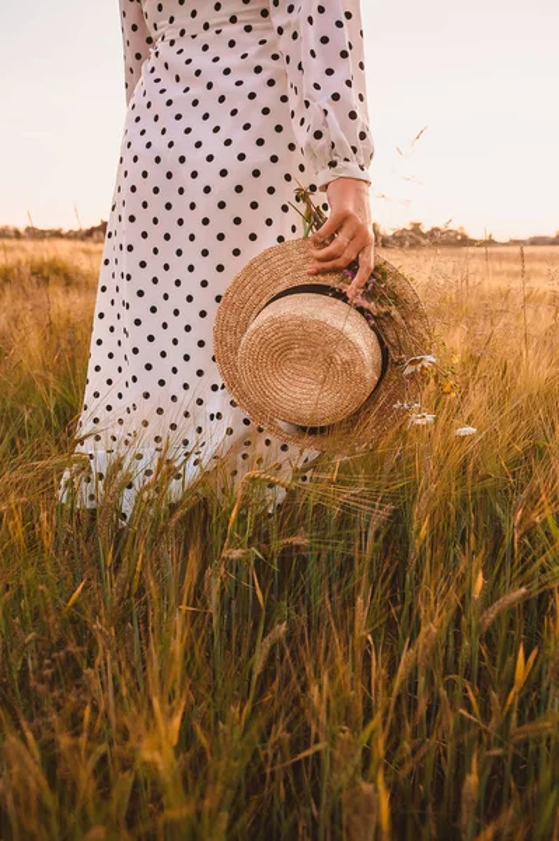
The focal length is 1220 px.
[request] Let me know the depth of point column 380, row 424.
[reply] 6.2 feet
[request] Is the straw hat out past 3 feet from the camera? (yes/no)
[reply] yes
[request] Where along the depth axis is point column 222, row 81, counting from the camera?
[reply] 6.4 feet
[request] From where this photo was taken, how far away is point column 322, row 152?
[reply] 5.9 feet
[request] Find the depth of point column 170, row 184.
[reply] 6.6 feet
